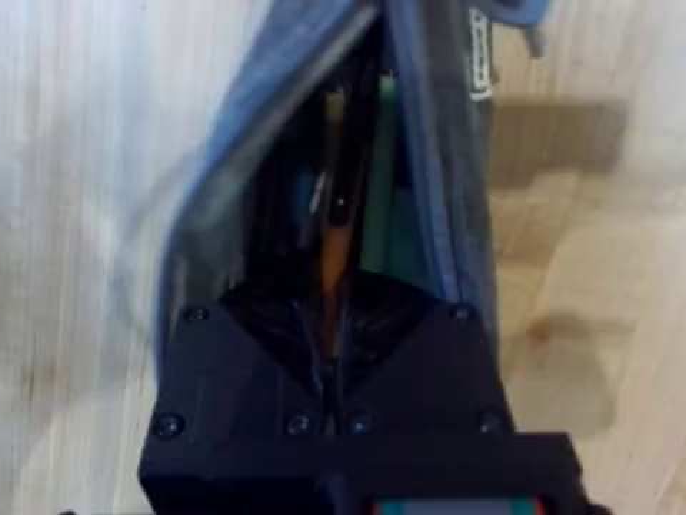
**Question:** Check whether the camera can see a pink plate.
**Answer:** no

